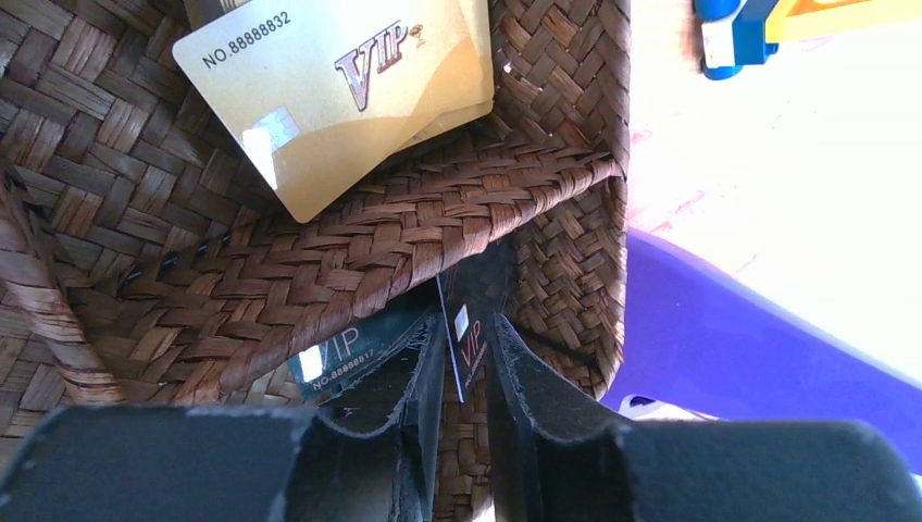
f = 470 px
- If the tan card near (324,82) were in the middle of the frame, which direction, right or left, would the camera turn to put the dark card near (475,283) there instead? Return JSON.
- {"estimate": "right"}
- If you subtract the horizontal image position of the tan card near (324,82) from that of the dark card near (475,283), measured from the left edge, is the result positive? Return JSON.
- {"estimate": "yes"}
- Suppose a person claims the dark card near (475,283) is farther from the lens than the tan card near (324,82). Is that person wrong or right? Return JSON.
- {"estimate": "right"}
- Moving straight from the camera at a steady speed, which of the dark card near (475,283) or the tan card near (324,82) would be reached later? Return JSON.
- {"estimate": "the dark card"}
